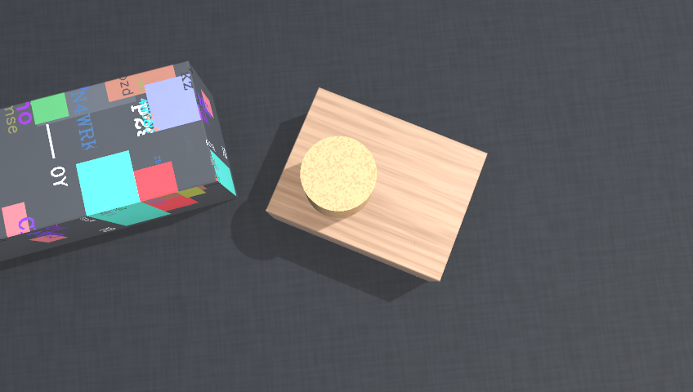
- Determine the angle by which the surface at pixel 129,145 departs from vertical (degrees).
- 90°
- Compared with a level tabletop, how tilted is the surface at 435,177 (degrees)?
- 0°
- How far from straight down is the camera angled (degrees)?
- 9°
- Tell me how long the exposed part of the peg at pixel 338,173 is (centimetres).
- 3.3 centimetres
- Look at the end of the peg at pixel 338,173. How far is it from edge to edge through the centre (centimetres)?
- 4.2 centimetres
